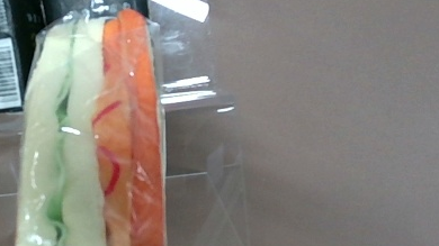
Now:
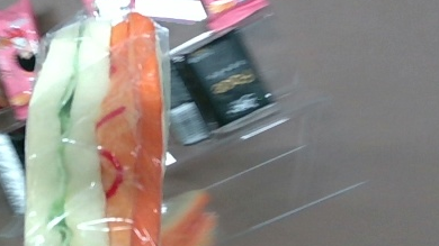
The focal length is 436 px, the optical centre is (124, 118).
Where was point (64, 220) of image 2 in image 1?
moved
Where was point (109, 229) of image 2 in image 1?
moved
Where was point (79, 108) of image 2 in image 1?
moved
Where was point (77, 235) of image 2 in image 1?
moved
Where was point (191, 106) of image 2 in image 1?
[11, 45]
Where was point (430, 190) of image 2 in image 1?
out of view
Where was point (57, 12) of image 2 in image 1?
out of view
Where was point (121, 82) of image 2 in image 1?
moved
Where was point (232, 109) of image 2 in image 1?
hidden
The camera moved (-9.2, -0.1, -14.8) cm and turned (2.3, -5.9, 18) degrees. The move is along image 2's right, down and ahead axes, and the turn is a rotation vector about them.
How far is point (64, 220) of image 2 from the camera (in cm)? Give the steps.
Match in image 1: it moved, so can't triangulate
Depth ≈ 12.0 cm
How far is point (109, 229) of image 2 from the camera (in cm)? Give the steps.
Match in image 1: it moved, so can't triangulate
Depth ≈ 11.7 cm
